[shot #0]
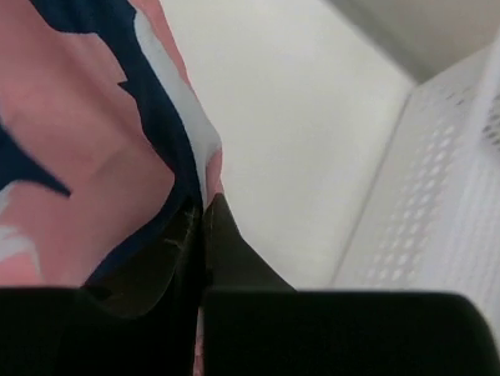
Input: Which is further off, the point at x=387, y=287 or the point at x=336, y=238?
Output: the point at x=336, y=238
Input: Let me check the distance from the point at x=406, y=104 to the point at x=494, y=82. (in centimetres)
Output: roughly 10.6 centimetres
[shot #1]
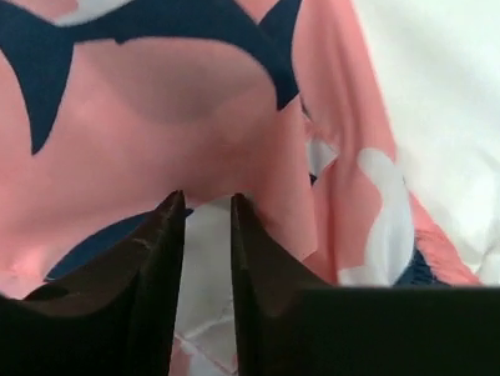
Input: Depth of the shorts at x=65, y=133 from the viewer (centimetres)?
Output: roughly 13.8 centimetres
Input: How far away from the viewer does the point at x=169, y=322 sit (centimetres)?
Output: roughly 11.1 centimetres
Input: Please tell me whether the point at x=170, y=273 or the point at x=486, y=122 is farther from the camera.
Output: the point at x=486, y=122
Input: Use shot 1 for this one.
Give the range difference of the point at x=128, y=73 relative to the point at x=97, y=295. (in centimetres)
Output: roughly 6.1 centimetres
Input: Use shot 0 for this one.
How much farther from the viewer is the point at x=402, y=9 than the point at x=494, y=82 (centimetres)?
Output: roughly 8.4 centimetres
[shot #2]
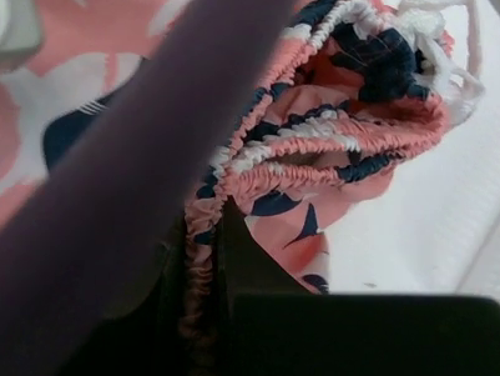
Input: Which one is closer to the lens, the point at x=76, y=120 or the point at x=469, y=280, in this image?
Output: the point at x=76, y=120
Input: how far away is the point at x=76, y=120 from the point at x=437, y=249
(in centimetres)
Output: roughly 32.8 centimetres
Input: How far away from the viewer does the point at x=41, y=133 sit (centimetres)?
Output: roughly 28.9 centimetres
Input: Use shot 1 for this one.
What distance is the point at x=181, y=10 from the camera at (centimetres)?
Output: roughly 13.1 centimetres
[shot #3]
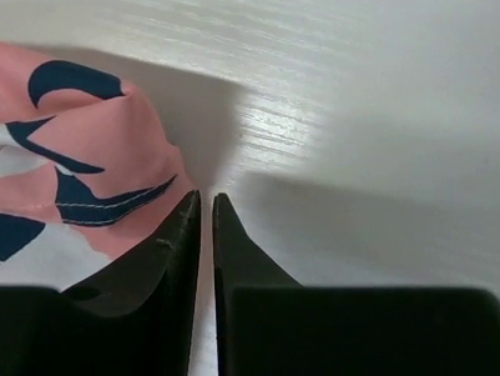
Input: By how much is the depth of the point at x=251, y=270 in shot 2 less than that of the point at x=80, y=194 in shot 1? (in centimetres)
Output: 5.6 centimetres
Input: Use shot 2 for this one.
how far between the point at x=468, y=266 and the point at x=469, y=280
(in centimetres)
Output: roughly 1.2 centimetres
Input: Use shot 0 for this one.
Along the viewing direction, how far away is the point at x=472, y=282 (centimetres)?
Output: roughly 45.3 centimetres
